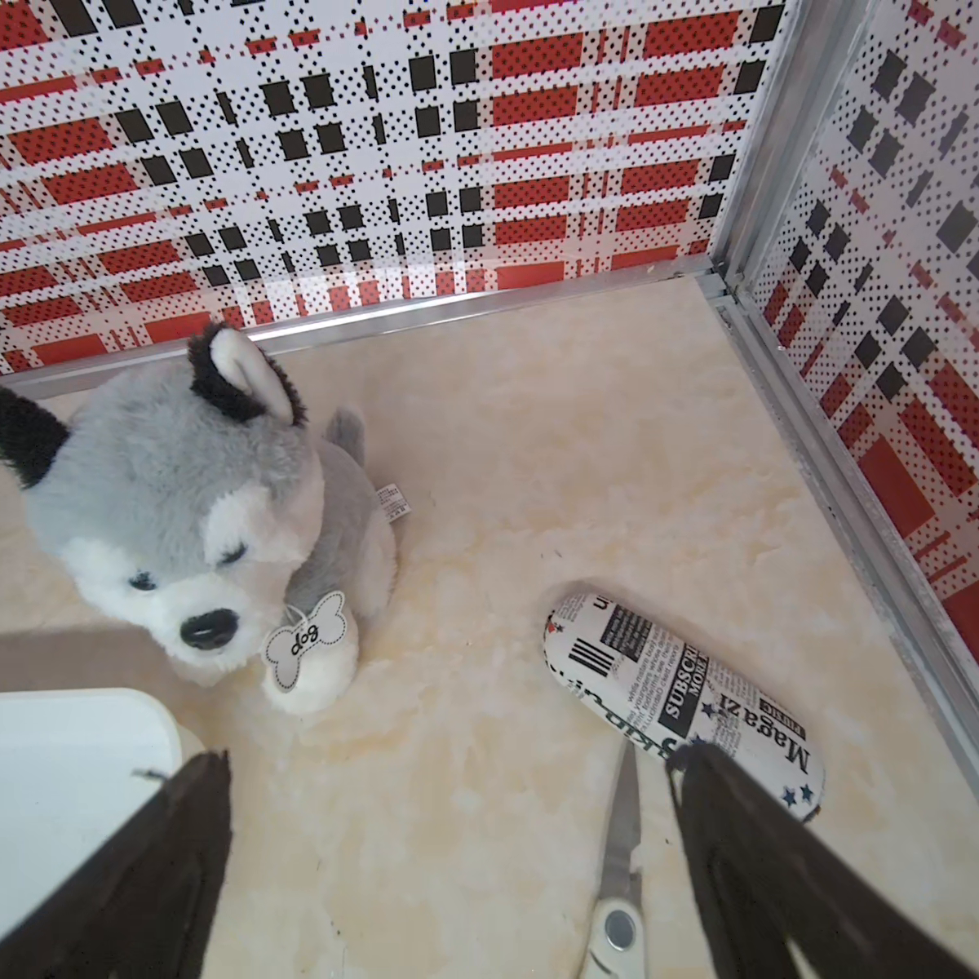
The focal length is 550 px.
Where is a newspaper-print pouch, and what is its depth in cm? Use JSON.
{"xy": [676, 689], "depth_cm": 30.9}
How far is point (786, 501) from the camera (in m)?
0.398
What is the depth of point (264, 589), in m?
0.234
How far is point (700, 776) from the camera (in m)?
0.089
